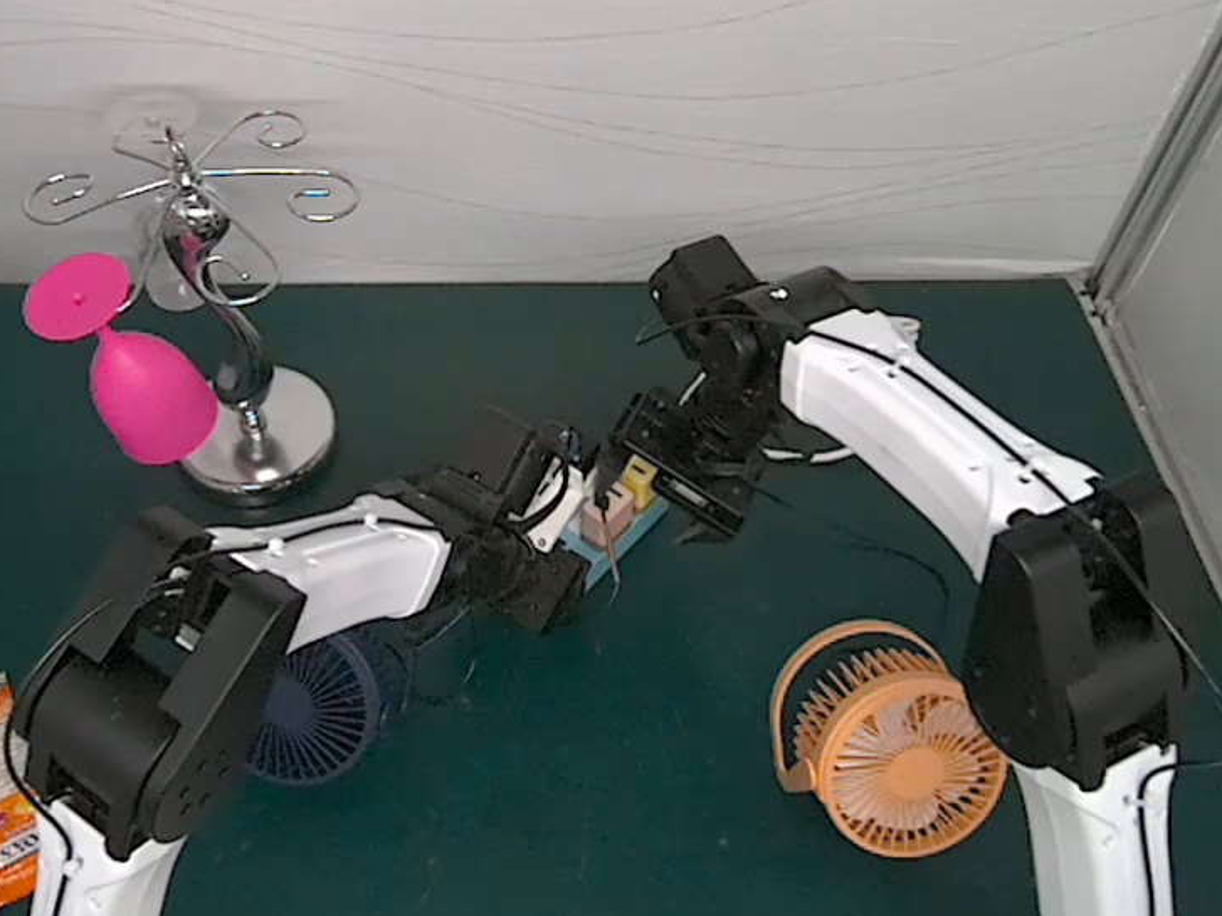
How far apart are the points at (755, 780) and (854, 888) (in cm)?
10.2
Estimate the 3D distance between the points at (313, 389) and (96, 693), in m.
0.61
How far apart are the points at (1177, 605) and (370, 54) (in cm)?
78.4
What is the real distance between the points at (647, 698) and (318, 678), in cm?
26.2
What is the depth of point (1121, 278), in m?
1.25
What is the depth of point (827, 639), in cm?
89.5
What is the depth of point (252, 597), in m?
0.55
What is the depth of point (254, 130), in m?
0.96
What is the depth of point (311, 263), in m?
1.23
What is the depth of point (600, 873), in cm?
87.1
